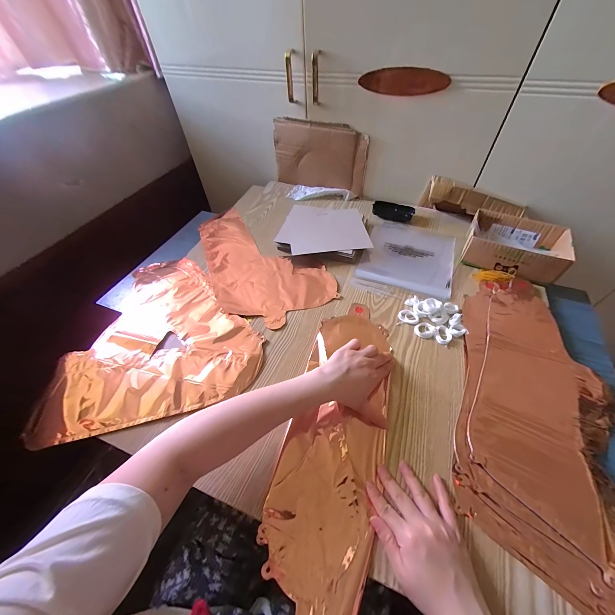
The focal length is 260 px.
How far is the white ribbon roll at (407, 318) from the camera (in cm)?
51.1
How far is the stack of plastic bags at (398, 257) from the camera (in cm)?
62.3
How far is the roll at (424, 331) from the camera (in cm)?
49.2
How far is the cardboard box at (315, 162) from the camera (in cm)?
77.0
